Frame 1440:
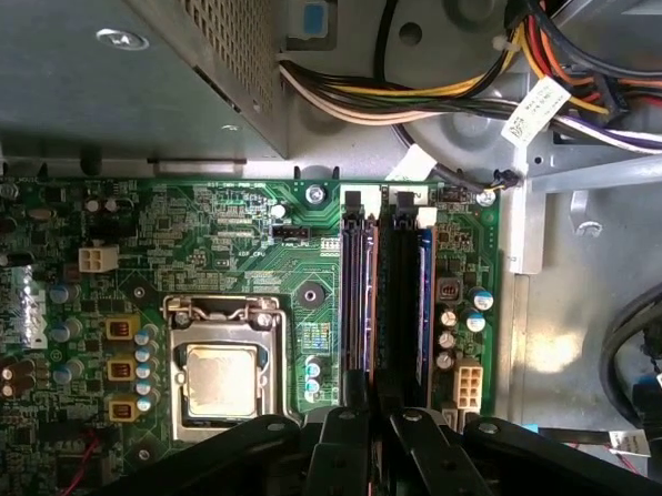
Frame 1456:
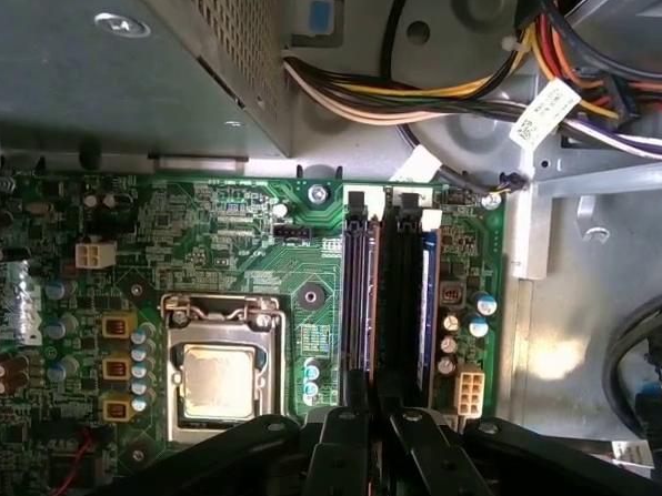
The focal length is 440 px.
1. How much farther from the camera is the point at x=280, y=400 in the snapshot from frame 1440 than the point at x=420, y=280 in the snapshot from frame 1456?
2.6 cm
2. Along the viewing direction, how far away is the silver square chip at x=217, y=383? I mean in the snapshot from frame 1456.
Approximately 18.7 cm
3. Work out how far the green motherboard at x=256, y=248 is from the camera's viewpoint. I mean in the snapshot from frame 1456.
Approximately 18.6 cm
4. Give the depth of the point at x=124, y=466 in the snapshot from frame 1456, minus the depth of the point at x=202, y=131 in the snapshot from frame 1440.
6.8 cm
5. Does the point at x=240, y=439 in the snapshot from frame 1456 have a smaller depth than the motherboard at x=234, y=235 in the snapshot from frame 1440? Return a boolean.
True
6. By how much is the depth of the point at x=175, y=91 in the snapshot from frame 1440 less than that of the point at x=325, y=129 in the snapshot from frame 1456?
10.7 cm
